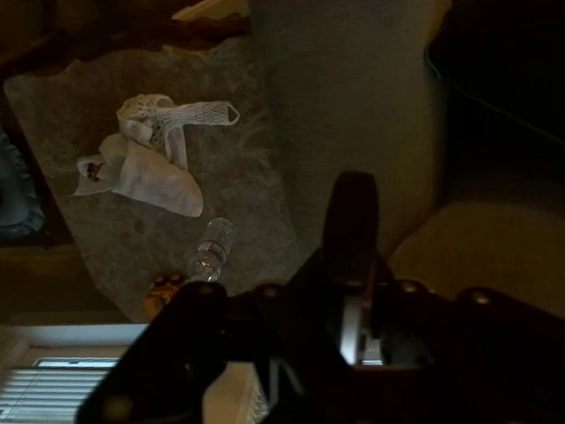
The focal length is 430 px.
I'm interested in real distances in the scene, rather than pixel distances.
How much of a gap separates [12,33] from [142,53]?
0.90 metres

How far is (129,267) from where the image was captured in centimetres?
102.6

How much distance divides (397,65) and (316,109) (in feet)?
0.41

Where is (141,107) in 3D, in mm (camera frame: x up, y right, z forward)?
(192, -259, 782)

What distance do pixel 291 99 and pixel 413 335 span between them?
1.862 feet

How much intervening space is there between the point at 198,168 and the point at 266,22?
1.146 ft

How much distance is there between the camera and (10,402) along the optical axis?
1.08m

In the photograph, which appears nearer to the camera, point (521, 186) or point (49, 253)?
point (521, 186)

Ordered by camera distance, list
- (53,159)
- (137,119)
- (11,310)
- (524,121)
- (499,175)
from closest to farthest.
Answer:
(524,121)
(499,175)
(137,119)
(53,159)
(11,310)

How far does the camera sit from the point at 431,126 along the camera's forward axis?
2.238ft

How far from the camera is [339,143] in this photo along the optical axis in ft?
2.12

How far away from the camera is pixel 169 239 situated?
966 mm

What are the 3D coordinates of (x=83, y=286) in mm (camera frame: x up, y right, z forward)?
(-263, -701, 1490)

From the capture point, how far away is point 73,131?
861mm

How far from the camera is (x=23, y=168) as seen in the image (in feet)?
3.54

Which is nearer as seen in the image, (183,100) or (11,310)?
(183,100)

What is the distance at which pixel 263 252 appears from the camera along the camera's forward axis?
947 millimetres

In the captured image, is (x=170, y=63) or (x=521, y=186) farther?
(x=170, y=63)

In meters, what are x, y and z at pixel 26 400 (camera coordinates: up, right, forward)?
(-0.487, -0.663, 1.086)

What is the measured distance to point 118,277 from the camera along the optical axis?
1.05 metres

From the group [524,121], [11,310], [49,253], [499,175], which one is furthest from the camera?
[49,253]

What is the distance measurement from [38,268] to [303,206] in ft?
4.54

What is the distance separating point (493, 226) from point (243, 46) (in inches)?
19.50
